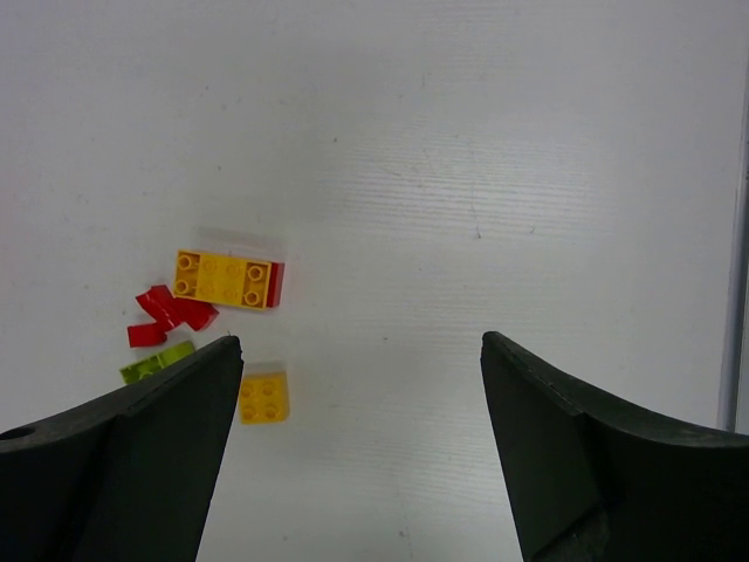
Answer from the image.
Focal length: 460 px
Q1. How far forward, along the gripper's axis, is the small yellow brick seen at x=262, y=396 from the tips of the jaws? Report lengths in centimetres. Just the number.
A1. 6.7

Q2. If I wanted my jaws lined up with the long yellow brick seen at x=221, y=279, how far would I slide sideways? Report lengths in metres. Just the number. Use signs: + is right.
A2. -0.095

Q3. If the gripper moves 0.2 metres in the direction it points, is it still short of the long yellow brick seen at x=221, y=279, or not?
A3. no

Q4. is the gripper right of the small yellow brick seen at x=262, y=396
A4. yes

